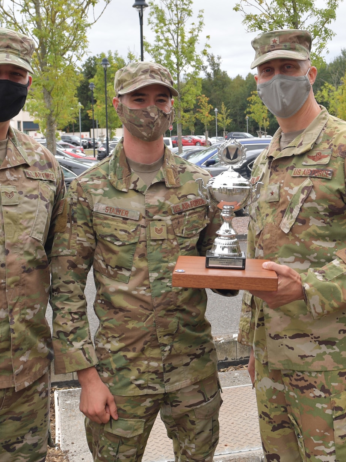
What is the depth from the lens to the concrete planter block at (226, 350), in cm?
498.0
